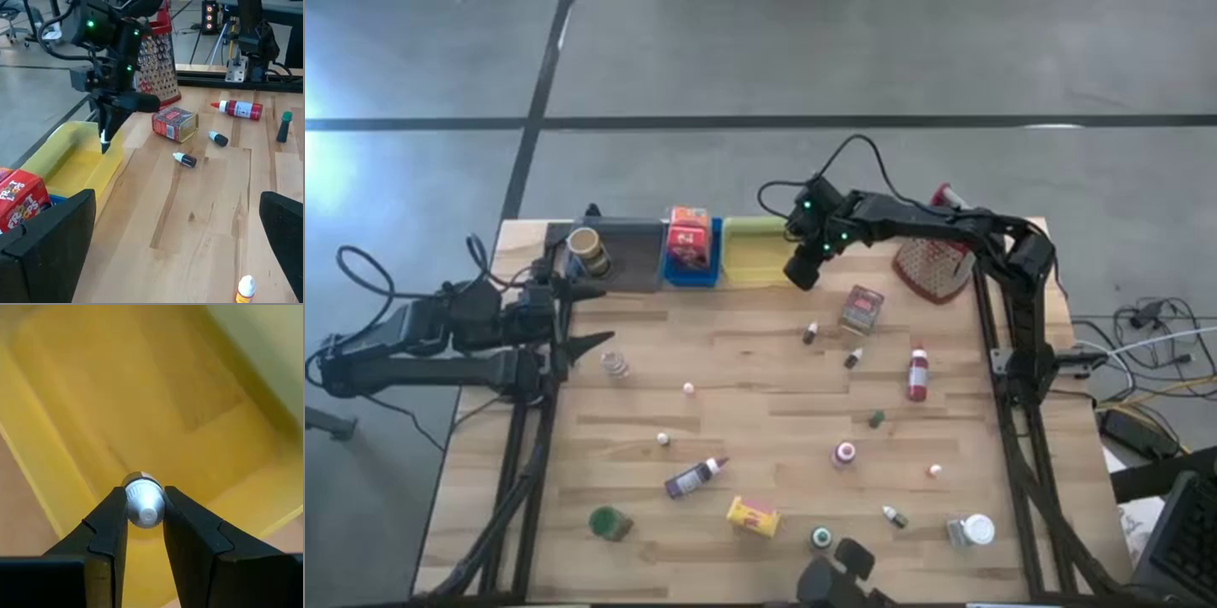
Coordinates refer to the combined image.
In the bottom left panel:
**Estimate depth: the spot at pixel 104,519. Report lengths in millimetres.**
About 76 millimetres.

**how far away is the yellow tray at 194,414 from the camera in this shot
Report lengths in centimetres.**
About 17.0 centimetres.

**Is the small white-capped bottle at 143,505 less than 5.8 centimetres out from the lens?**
No.

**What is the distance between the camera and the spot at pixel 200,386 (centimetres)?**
About 17.2 centimetres.

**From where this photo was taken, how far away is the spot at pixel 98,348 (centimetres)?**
About 17.5 centimetres.

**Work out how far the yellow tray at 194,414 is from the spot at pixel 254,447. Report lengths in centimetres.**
About 4.0 centimetres.

